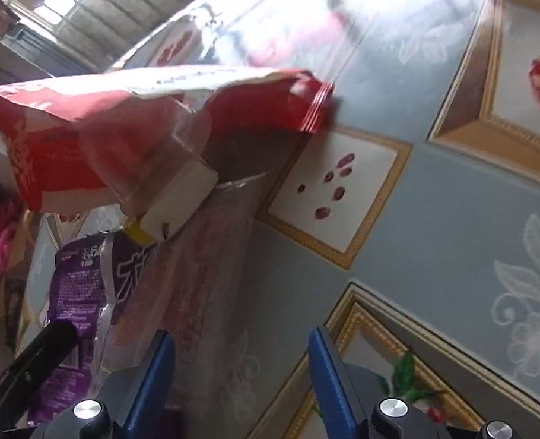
Question: Tell me how far into the scene the point at (x=481, y=223) sits, measured from the camera. Measure in m.
Answer: 0.119

Question: Guess how far the point at (x=13, y=300) is from the lens. Measure in m.
Answer: 0.983

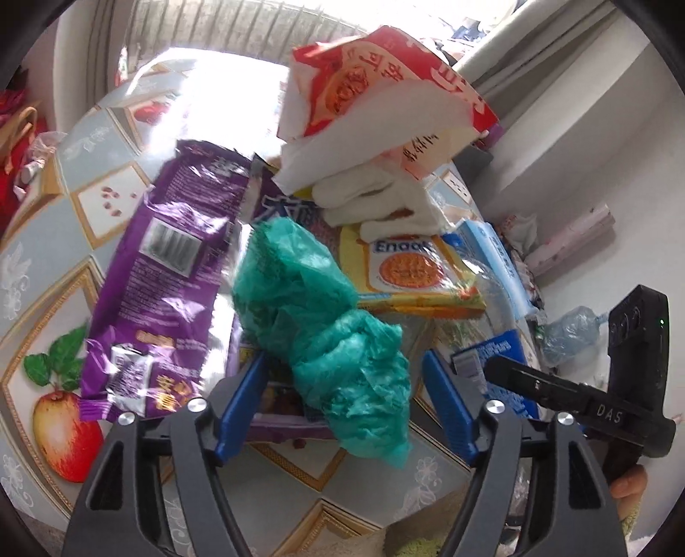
Question: Tell me how far into the scene the point at (x=228, y=473) sits, measured from the camera. Measure in m.
Answer: 0.103

Question: Guess how far the point at (x=158, y=479) is from the lens. Measure in m.
Answer: 0.049

